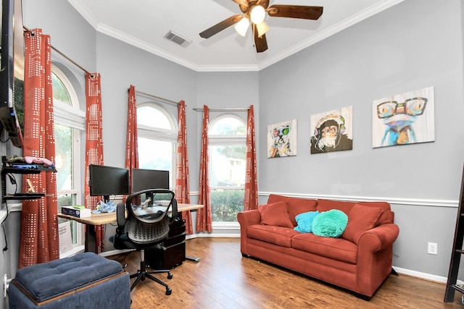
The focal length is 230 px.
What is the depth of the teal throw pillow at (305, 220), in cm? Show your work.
Edge pixels: (294, 230), (319, 211)
Actual size ≈ 39.0 cm
Size in pixels = √((319 − 294)² + (230 − 211)²) = 31 px
Distance = focal length × actual size ÷ size in pixels = 230 × 39.0 ÷ 31 = 289.4 cm
